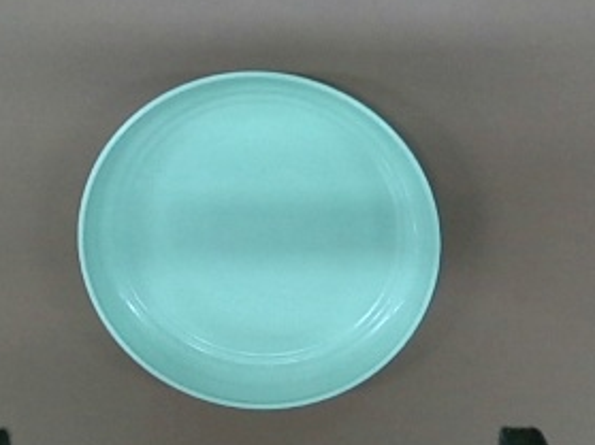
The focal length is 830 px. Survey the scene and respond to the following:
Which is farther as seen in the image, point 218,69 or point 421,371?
point 421,371

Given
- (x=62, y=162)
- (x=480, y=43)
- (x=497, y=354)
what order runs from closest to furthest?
(x=480, y=43)
(x=62, y=162)
(x=497, y=354)

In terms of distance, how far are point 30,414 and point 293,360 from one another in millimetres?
171

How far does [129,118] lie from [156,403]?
0.180 m

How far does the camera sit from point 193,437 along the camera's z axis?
53.1cm

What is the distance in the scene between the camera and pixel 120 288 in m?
0.483

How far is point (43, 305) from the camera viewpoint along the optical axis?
503mm

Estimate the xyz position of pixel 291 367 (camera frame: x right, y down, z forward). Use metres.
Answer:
(-0.004, 0.084, 0.495)

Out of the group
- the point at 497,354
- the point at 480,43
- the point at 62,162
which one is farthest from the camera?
the point at 497,354

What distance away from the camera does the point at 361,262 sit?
0.480 metres

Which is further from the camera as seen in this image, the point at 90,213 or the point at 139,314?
the point at 139,314

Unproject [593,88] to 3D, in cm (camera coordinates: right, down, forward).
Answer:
(16.3, -7.4, 44.6)

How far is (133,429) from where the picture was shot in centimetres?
53.0

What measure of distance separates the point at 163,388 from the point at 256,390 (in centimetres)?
6.5

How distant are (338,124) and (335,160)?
0.071ft

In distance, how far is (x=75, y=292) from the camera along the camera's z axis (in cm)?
49.9

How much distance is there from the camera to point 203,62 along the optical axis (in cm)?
44.8

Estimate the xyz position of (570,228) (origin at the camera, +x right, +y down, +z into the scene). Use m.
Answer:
(0.157, 0.003, 0.475)

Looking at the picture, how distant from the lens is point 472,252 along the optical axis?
0.481 meters

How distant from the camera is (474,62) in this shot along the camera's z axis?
443 millimetres

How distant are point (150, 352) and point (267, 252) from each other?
0.089 metres

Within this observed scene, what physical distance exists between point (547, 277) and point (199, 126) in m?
0.219

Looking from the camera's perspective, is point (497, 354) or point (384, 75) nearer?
point (384, 75)
